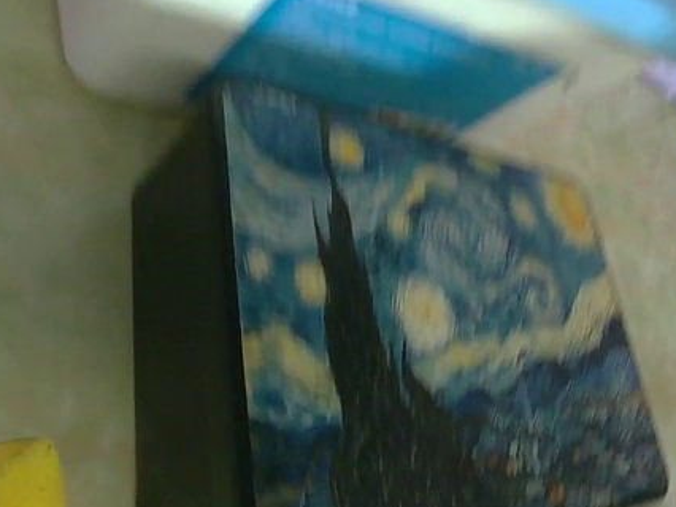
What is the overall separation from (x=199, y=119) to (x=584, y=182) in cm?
42.7

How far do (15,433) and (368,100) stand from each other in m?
0.218

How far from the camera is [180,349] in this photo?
0.727 feet

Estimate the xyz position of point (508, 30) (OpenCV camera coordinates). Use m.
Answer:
(0.079, -0.104, 0.284)

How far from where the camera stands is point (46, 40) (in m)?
0.285

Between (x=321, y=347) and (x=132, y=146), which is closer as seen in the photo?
(x=321, y=347)

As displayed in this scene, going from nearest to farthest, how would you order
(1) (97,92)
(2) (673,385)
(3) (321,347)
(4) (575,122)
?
1. (3) (321,347)
2. (1) (97,92)
3. (2) (673,385)
4. (4) (575,122)

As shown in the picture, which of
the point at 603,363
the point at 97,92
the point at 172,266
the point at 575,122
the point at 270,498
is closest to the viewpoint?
the point at 270,498

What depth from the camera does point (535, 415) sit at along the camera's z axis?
267 millimetres

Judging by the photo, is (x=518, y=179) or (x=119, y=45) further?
(x=518, y=179)

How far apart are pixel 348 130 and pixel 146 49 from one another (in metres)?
0.090

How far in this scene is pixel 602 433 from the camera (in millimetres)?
292

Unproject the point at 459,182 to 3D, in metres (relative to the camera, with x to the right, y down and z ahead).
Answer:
(0.057, -0.033, 0.292)

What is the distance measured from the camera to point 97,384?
249 mm

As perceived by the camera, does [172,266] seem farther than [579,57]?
No

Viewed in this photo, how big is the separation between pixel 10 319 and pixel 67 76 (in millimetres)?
116

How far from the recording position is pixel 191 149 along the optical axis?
23.2 cm

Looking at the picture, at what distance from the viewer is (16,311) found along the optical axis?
0.240 m

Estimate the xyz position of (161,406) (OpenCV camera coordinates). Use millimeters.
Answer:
(-64, 55, 230)

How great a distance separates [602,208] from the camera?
55.8cm

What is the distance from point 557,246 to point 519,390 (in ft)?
0.307

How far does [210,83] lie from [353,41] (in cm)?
6.8

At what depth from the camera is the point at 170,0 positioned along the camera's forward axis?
0.230 metres
